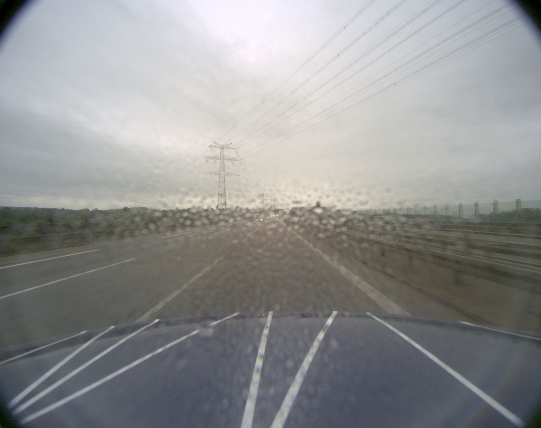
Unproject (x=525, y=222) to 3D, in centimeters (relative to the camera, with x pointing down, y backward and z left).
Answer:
(79, -2254, -3011)

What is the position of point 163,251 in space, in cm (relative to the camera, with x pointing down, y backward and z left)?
(191, -1020, 580)

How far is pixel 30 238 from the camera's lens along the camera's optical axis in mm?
11095

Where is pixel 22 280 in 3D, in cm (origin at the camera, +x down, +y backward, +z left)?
(190, -564, 741)

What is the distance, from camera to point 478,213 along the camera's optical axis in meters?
23.6

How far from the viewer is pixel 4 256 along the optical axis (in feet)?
31.7

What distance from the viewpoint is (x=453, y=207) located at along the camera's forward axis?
1059 inches

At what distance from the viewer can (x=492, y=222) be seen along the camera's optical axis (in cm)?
2190

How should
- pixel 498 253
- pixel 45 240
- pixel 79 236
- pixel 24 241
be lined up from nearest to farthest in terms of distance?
pixel 498 253
pixel 24 241
pixel 45 240
pixel 79 236

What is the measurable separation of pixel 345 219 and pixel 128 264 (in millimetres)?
68297

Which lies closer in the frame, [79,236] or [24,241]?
[24,241]

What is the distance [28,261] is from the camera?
27.6 ft

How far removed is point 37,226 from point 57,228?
1.14 metres

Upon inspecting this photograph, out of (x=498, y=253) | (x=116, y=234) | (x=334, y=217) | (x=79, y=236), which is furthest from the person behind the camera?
(x=334, y=217)

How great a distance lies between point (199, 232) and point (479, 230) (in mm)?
33837

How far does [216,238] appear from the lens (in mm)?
15292

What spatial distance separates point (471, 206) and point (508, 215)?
394 cm

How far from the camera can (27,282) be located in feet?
18.0

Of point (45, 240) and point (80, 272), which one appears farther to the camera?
point (45, 240)

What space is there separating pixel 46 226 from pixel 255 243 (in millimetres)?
14323

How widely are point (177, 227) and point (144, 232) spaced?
756 cm

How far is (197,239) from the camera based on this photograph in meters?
15.1
